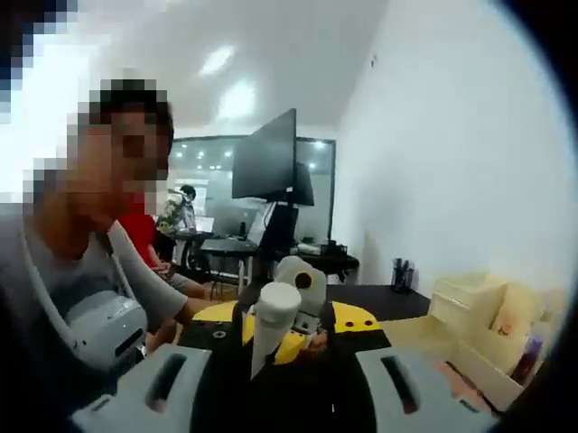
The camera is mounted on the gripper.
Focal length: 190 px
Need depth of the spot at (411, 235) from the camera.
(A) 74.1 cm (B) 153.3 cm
(A)
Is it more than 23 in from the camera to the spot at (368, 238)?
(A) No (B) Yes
(B)
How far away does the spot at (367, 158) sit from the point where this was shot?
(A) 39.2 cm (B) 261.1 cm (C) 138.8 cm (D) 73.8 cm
(C)
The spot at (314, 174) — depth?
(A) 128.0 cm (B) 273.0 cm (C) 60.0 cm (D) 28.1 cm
(B)
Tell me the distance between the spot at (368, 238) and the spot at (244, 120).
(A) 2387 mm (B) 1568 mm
(A)
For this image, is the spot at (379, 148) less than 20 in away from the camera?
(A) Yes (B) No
(B)
